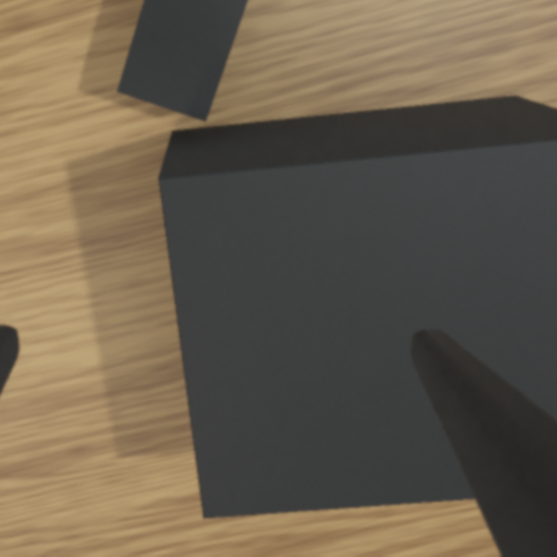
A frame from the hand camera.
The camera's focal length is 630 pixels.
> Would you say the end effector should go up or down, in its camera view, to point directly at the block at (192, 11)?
up
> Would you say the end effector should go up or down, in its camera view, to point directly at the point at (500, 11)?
up
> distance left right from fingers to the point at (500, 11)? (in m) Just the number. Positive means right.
+0.148
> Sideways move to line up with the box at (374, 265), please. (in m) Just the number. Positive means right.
+0.068
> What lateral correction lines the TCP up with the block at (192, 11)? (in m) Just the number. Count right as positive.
-0.011
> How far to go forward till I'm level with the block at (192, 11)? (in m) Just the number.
0.210
